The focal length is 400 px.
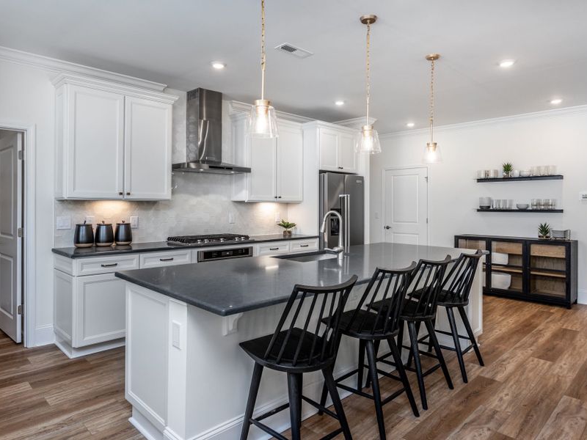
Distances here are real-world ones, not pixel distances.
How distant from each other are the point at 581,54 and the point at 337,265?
2938 millimetres

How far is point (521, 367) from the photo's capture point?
3276mm

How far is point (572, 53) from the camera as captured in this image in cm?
353

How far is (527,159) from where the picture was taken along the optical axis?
19.1 ft

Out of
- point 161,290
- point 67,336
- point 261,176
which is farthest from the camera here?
point 261,176

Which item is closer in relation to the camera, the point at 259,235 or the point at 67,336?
the point at 67,336

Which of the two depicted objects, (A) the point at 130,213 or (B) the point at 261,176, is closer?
(A) the point at 130,213

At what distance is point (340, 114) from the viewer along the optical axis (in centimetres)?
576

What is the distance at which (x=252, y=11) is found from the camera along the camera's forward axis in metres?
2.71

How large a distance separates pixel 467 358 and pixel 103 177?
11.8 feet

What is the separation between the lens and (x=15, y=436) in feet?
7.05

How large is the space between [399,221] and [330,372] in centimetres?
558

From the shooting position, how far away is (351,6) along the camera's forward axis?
2.67 metres

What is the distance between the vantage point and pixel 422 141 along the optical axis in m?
6.89

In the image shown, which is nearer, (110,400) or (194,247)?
(110,400)

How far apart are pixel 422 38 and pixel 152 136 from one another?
2611mm

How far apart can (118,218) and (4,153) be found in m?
1.25

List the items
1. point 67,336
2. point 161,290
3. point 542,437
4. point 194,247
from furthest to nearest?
point 194,247
point 67,336
point 542,437
point 161,290

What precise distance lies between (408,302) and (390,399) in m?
0.70

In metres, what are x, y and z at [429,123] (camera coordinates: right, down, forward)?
(2.14, -1.52, 6.39)

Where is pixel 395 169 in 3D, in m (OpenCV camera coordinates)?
(1.82, -0.90, 7.23)

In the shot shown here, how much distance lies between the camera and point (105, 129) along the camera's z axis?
361 centimetres

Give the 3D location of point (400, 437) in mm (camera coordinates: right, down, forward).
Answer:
(589, 1203, 2232)
